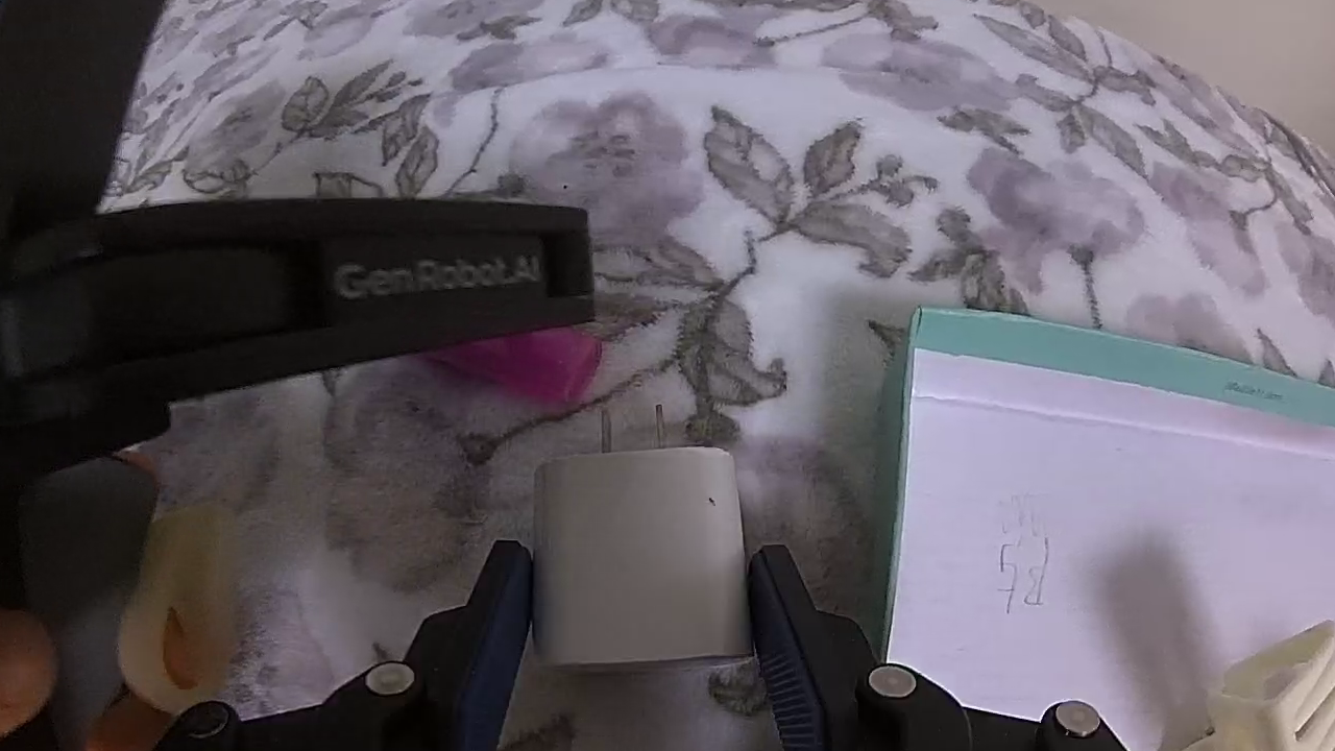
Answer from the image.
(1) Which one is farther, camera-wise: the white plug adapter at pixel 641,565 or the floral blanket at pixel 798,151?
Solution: the floral blanket
